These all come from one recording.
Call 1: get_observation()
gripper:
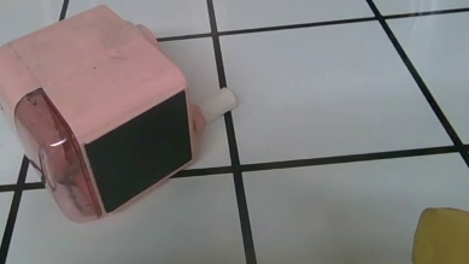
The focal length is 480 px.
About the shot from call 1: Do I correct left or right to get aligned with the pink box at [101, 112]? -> left
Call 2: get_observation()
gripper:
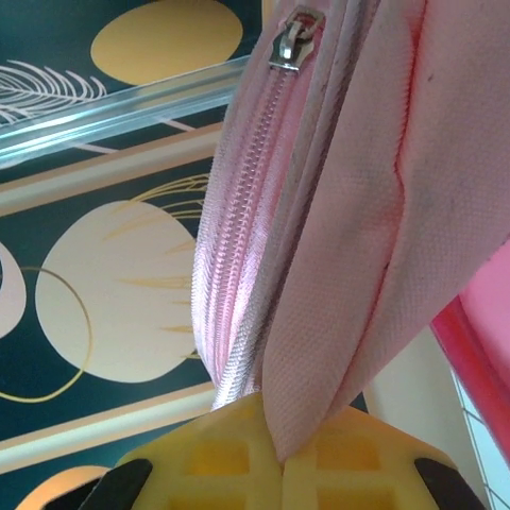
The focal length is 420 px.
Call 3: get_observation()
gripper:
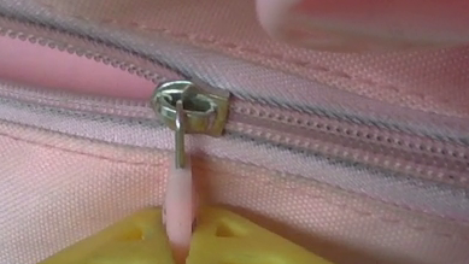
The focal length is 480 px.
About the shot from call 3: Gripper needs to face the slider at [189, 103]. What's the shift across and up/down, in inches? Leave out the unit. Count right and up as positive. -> +0.1, +1.1
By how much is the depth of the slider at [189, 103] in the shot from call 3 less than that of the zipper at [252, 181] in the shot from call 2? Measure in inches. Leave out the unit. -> 1.0
